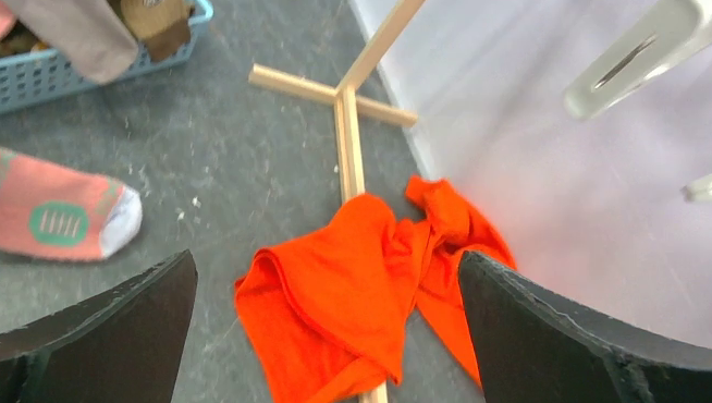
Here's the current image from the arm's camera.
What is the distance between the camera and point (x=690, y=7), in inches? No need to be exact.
5 in
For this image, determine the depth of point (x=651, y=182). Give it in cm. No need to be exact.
51 cm
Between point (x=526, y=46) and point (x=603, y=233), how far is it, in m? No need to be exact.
0.25 m
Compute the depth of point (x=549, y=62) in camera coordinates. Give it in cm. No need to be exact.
59 cm
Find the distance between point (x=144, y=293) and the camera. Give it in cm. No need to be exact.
10 cm
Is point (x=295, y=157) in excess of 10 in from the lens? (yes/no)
yes
